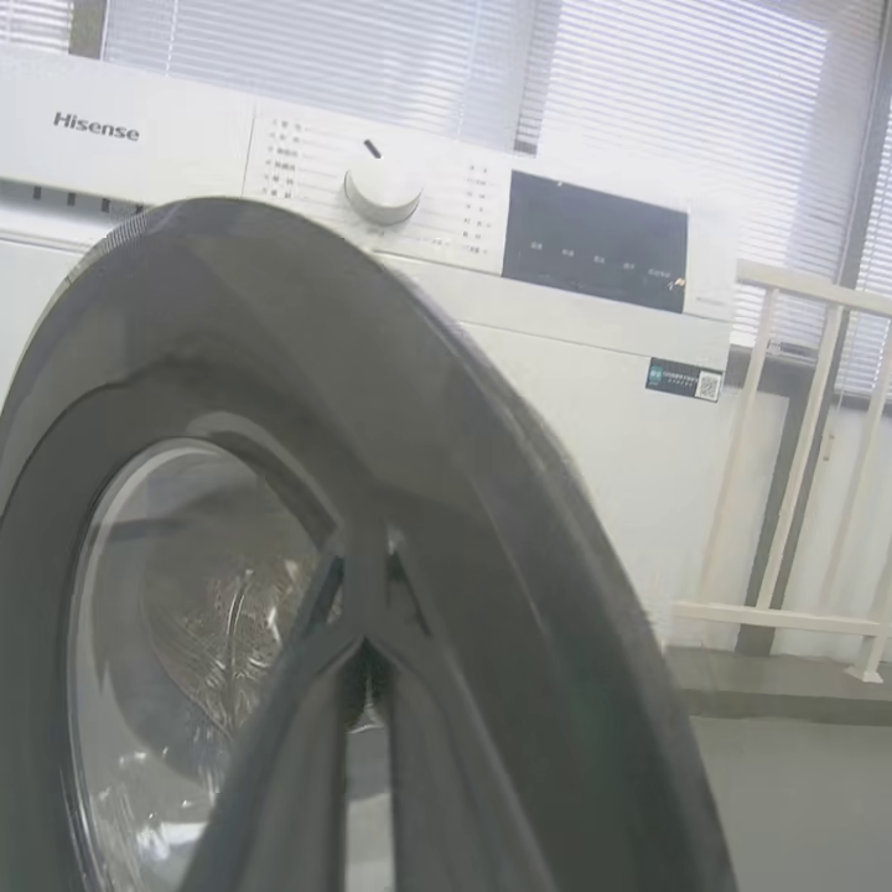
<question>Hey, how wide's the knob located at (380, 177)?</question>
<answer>About 5.1 cm.</answer>
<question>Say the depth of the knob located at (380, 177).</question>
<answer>I'd estimate 41.3 cm.</answer>
